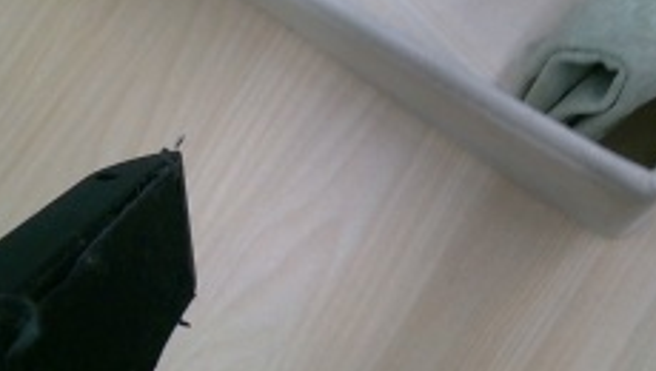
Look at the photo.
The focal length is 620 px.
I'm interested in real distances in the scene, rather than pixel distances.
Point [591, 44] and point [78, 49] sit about 27 cm from each other.
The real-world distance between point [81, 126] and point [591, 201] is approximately 26 cm.
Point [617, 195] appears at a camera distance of 17 cm.
